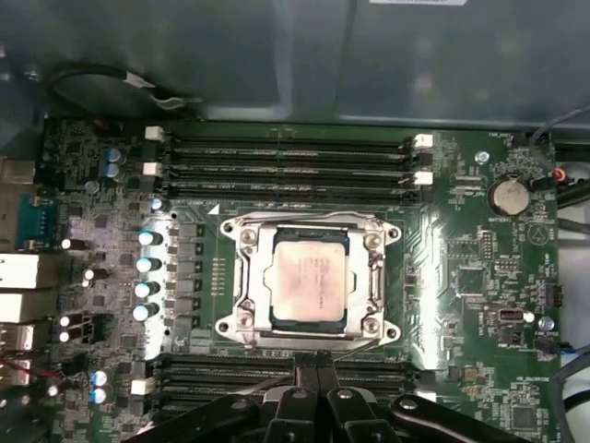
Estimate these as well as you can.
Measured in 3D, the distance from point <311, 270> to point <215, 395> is 8 cm.
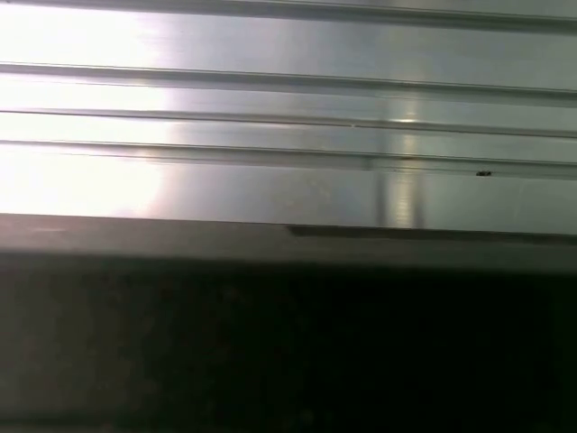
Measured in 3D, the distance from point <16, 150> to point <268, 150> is 14 cm.
